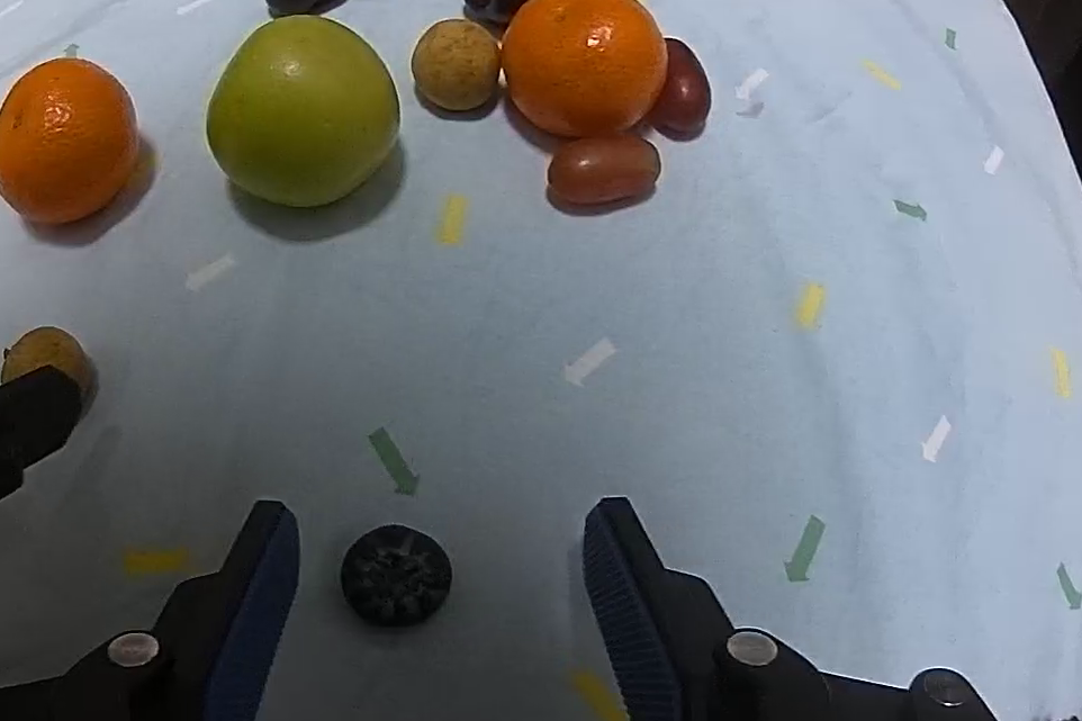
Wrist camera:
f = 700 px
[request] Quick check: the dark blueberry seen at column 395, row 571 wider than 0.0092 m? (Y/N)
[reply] Y.
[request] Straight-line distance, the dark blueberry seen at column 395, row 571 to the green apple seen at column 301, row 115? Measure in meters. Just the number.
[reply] 0.100
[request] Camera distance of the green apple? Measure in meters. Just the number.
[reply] 0.149
